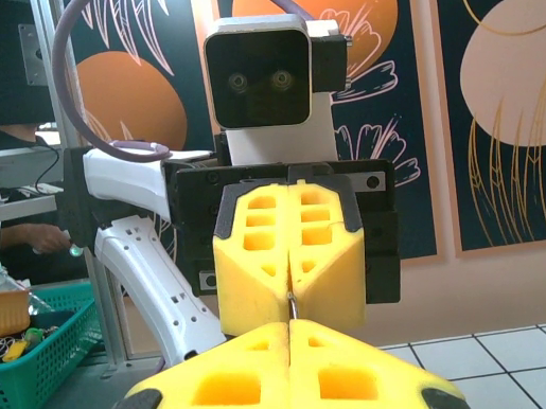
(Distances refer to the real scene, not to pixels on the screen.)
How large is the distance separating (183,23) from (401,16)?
0.352m

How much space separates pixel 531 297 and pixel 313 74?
718 millimetres

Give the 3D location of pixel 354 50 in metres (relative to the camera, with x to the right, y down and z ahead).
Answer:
(0.133, -0.251, 0.669)

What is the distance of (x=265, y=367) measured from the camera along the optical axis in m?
0.072

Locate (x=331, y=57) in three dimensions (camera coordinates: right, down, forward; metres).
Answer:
(0.024, -0.061, 0.171)

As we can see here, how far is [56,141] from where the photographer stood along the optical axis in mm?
834

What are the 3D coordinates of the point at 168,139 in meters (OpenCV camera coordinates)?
(-0.178, -0.111, 0.709)

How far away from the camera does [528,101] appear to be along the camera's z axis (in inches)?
26.44

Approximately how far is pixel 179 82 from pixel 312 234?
615 millimetres

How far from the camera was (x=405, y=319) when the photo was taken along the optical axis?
72.5cm

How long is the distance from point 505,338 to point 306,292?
2.110ft

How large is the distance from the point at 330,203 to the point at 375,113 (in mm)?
572

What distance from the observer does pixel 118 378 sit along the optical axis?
2.276ft

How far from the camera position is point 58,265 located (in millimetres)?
1129

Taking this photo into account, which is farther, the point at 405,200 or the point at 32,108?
the point at 32,108

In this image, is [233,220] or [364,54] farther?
[364,54]

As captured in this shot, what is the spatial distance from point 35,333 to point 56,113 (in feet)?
1.137

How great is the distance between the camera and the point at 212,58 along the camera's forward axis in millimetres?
169

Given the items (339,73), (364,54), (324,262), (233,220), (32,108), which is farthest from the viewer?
(32,108)

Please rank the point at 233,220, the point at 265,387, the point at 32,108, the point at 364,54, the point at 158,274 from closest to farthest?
the point at 265,387 → the point at 233,220 → the point at 158,274 → the point at 364,54 → the point at 32,108

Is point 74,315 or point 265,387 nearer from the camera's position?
point 265,387

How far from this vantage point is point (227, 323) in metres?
0.136

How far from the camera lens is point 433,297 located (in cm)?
72.1
